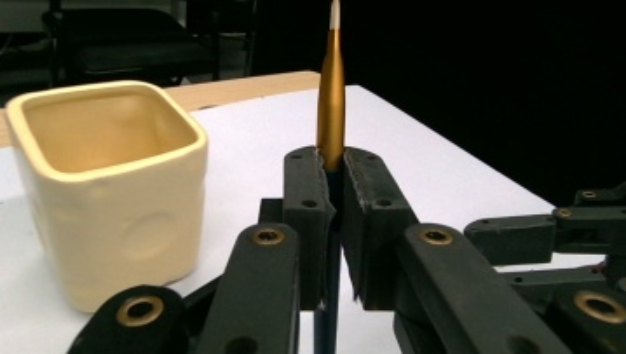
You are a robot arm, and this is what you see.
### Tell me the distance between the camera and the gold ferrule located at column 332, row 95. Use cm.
11.0

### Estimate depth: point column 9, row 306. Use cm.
21.6

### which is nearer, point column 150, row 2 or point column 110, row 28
point column 110, row 28

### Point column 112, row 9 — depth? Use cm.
121.2

